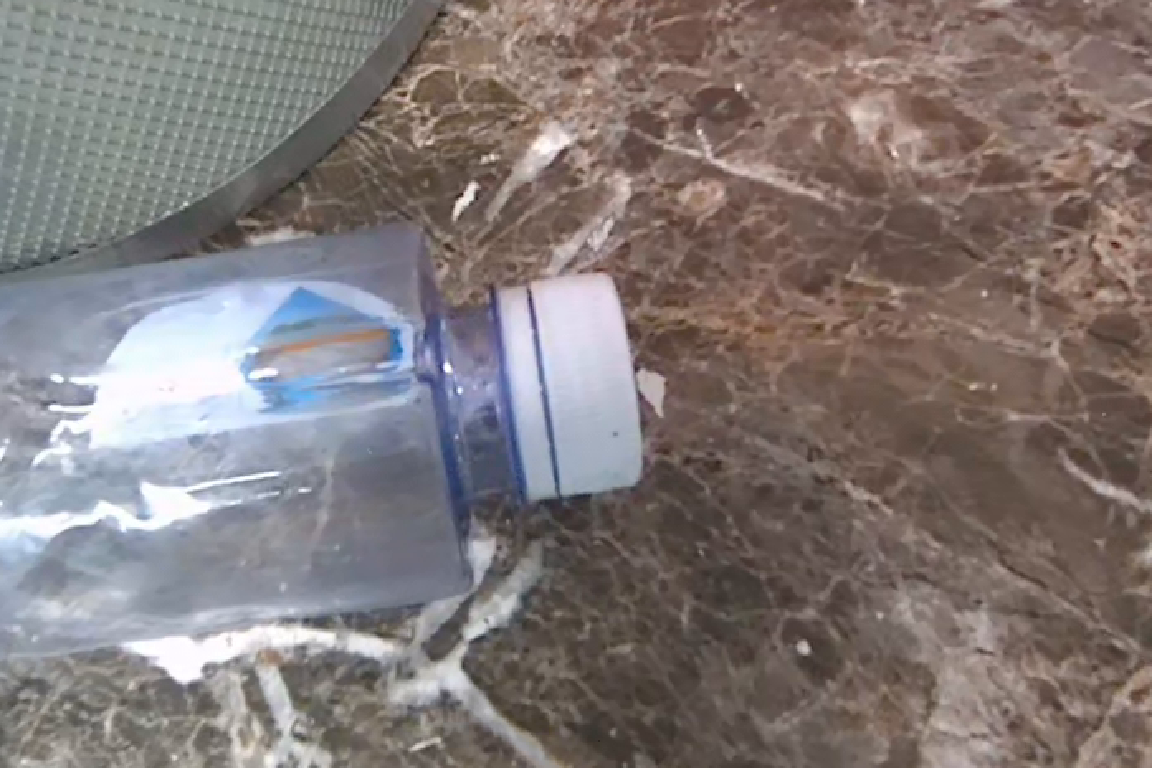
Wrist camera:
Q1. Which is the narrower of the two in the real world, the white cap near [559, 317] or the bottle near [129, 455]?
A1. white cap

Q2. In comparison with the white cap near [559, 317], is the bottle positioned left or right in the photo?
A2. left

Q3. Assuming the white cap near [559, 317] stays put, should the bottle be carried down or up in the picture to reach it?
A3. up

